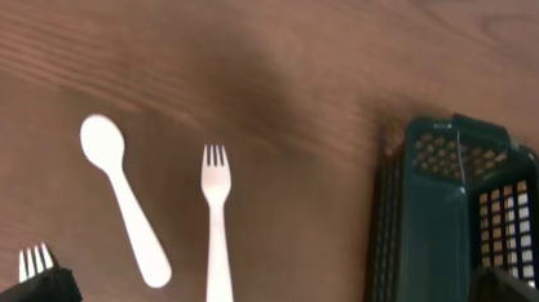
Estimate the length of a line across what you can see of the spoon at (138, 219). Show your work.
True size ≈ 15.7 cm
Opposite edges: (90, 117), (167, 281)
Size in pixels = sqrt((167 - 90)^2 + (281 - 117)^2) = 181 px
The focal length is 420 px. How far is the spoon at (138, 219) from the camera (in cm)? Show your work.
Depth = focal length * true size / size in pixels = 420 * 15.7 / 181 = 36.4 cm
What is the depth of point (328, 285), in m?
0.363
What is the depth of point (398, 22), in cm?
49.7
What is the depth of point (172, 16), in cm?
43.2
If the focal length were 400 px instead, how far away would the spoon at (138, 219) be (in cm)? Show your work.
Depth = focal length * true size / size in pixels = 400 * 15.7 / 181 = 34.7 cm
